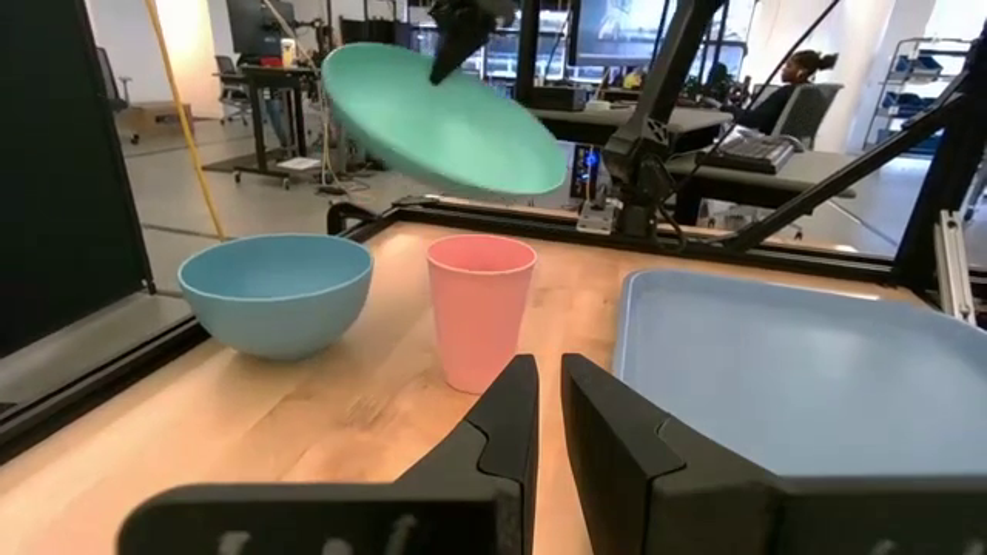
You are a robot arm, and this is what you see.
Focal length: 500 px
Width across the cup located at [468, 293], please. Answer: roughly 6.6 centimetres
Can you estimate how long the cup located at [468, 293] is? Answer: roughly 11.9 centimetres
